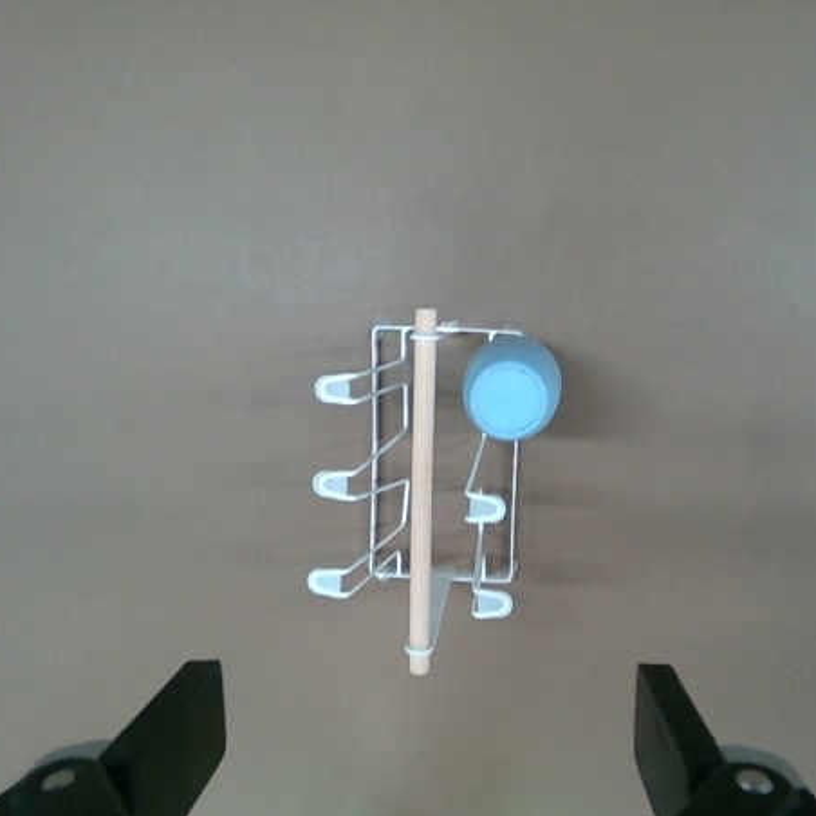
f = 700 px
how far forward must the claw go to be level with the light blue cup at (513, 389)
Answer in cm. about 30.5 centimetres
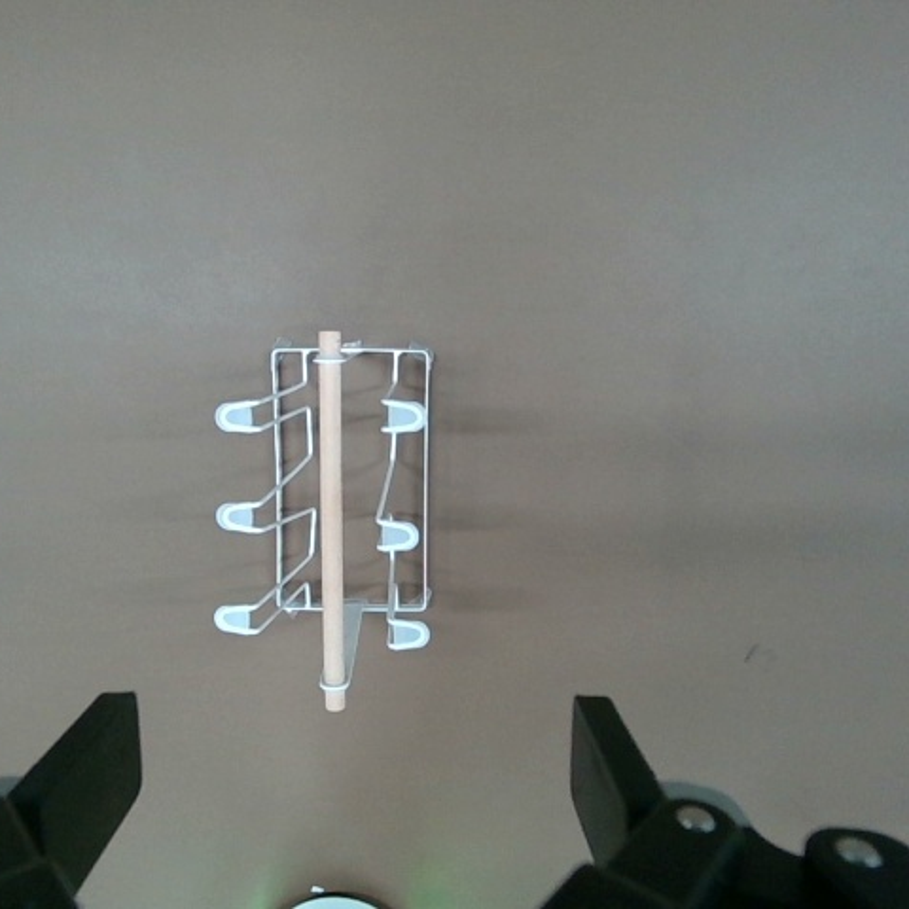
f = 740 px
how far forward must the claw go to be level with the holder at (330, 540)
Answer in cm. about 30.2 centimetres
